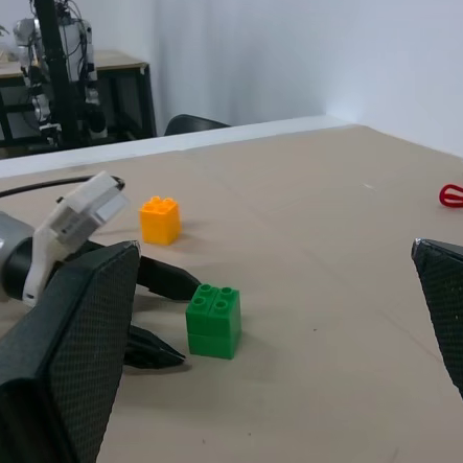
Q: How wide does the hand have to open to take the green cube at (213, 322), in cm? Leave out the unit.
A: 3.8
